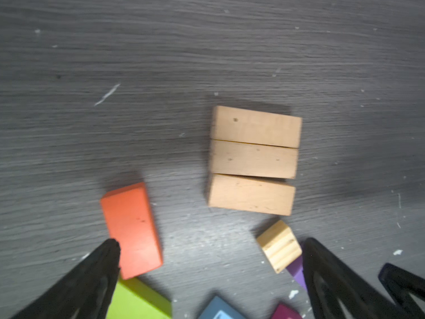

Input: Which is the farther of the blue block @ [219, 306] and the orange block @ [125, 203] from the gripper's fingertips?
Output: The blue block
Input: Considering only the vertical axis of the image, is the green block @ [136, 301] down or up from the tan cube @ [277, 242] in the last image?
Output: Down
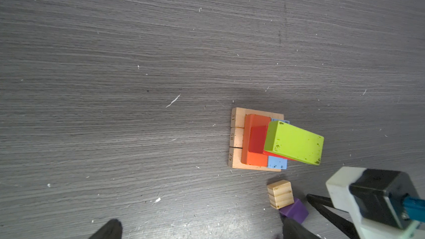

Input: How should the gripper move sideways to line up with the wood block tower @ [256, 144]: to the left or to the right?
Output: Right
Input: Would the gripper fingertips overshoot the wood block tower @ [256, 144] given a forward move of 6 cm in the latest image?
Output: No
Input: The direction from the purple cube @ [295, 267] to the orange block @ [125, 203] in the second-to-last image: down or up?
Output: Up
